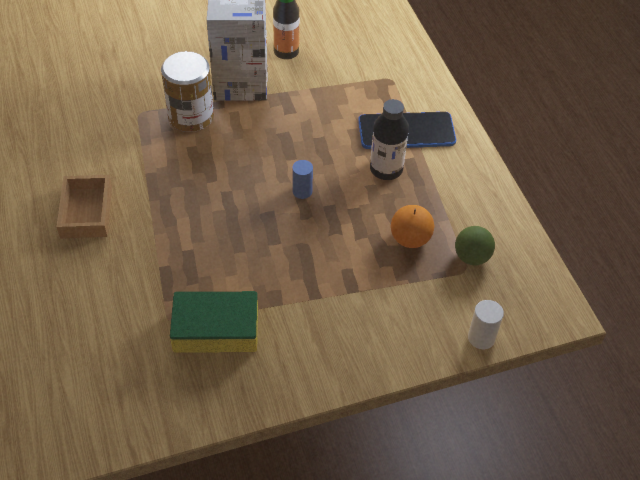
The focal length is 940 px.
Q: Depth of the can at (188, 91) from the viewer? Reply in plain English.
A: The distance between the lens and the can at (188, 91) is 1.43 m.
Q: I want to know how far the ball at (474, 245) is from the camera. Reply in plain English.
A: The ball at (474, 245) appears at a camera distance of 1.31 m.
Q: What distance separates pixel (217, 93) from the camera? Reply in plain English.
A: Looking through the camera, pixel (217, 93) is about 1.53 m away.
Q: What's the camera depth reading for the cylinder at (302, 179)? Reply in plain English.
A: The cylinder at (302, 179) sits 1.39 m from the camera.
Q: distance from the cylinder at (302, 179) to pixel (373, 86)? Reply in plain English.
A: The segment joining the cylinder at (302, 179) and pixel (373, 86) has a length of 0.28 m.
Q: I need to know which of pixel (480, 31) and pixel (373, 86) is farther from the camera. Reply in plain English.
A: Between pixel (480, 31) and pixel (373, 86), the greater distance from the camera belongs to pixel (480, 31).
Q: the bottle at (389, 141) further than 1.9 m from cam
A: No
